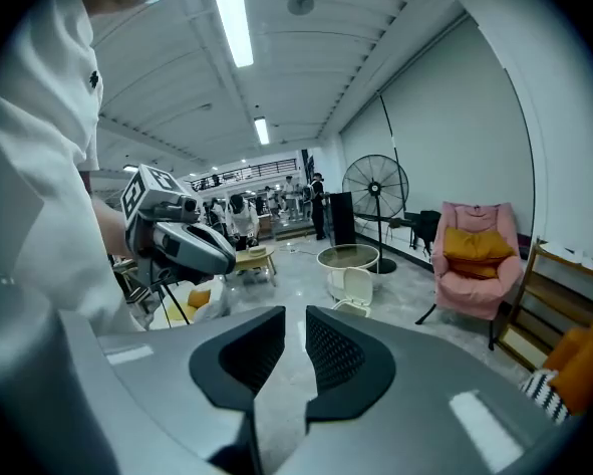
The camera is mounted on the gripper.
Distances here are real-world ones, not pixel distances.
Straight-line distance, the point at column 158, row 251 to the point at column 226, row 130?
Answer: Roughly 3.86 m.
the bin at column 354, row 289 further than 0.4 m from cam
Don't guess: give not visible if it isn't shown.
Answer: Yes.
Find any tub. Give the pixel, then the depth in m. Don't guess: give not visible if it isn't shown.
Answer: column 350, row 255, 1.68 m
